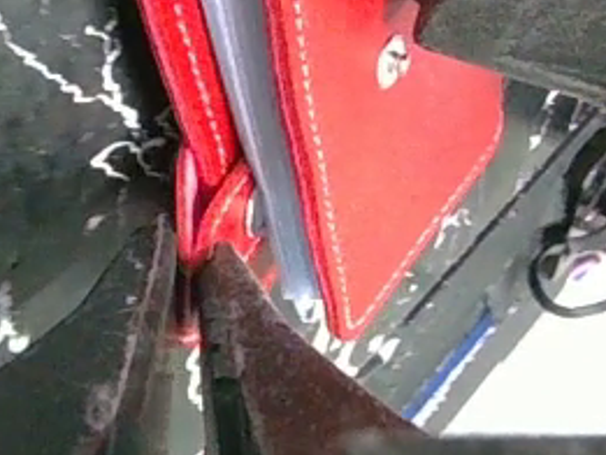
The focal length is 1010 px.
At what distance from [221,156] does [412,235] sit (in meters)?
0.062

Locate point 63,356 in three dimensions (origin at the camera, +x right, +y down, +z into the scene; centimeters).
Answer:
(-2.3, 1.2, 9.6)

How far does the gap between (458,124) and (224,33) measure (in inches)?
3.16

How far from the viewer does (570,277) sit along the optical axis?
20.11 inches

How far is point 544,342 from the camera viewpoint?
0.590 meters

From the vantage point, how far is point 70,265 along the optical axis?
0.492 feet

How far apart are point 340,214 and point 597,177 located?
0.287 m

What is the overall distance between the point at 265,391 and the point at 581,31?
0.264 ft

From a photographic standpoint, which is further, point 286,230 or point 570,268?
point 570,268

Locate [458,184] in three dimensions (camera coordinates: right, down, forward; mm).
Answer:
(32, -9, 214)

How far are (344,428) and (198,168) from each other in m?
0.075

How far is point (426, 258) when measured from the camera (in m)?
0.304

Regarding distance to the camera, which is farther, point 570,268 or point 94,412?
point 570,268

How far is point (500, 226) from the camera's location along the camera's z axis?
361 millimetres

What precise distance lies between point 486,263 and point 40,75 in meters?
0.267

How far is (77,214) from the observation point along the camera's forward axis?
0.473ft

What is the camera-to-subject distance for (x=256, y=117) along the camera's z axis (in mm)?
144

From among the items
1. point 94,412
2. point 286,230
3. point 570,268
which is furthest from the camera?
point 570,268

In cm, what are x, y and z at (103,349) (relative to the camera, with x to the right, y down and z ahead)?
(-2.0, 1.2, 9.9)

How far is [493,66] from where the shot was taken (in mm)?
152

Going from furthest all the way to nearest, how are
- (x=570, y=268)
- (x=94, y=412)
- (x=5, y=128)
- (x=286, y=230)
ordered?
1. (x=570, y=268)
2. (x=286, y=230)
3. (x=5, y=128)
4. (x=94, y=412)

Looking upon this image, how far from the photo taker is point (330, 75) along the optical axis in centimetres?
14.2

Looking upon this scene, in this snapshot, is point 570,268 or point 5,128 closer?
point 5,128
